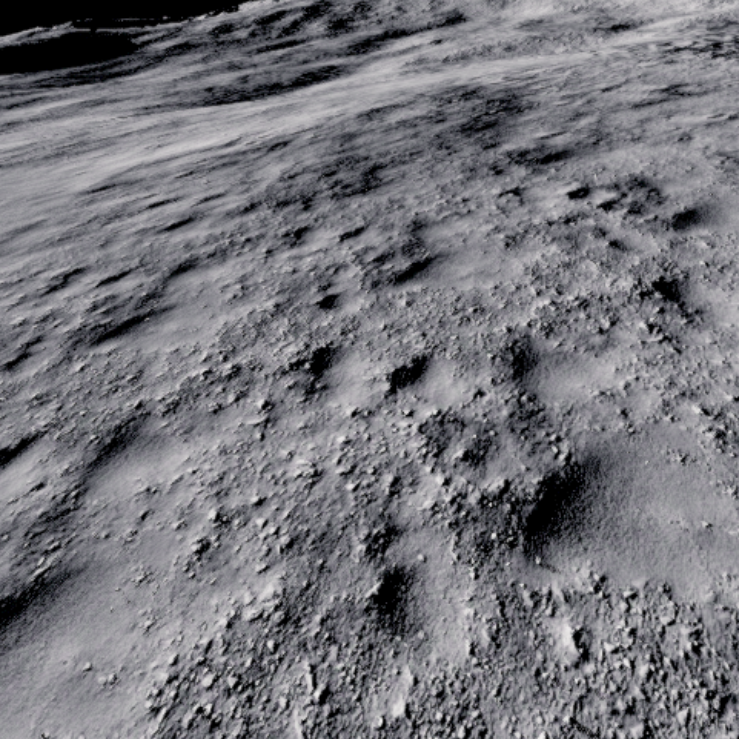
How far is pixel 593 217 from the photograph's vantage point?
25.3ft

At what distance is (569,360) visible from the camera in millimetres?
4991

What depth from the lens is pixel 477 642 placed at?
3059mm

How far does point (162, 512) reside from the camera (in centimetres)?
407

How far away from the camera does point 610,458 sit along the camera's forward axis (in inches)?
157

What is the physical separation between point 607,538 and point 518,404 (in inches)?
55.0

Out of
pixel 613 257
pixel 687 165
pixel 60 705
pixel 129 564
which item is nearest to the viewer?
pixel 60 705

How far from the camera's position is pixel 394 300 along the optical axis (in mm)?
6369

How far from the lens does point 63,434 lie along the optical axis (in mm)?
5024

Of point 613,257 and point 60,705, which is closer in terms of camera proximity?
point 60,705

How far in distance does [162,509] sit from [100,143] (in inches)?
851

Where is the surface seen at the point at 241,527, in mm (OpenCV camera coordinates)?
(-983, 1199, 3865)

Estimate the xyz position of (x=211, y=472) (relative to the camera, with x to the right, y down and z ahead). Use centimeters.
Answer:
(-139, 88, 436)

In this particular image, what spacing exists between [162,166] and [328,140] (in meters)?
5.25

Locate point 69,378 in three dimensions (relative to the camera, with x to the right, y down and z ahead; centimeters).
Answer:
(-360, 9, 584)

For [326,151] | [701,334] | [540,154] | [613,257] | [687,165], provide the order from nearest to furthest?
1. [701,334]
2. [613,257]
3. [687,165]
4. [540,154]
5. [326,151]

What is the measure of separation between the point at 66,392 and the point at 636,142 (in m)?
12.0

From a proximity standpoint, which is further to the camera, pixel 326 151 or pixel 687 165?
pixel 326 151

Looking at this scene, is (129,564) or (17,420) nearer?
(129,564)

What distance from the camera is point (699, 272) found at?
602 centimetres

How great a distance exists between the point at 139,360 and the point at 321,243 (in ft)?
12.0

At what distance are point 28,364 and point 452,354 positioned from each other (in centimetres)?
534

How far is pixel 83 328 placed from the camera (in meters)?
6.83
